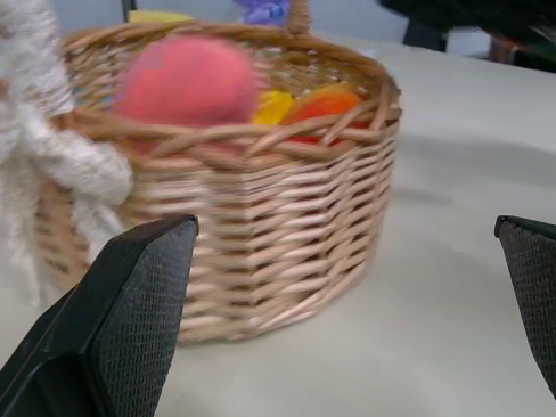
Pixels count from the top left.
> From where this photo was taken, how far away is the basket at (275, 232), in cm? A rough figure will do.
19 cm.
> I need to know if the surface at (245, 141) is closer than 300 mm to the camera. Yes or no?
Yes.
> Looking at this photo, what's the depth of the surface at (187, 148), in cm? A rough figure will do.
16 cm.
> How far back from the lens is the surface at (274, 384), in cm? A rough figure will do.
19 cm.
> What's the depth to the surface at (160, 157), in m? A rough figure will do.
0.16 m.
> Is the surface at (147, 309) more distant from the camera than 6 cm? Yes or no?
Yes.
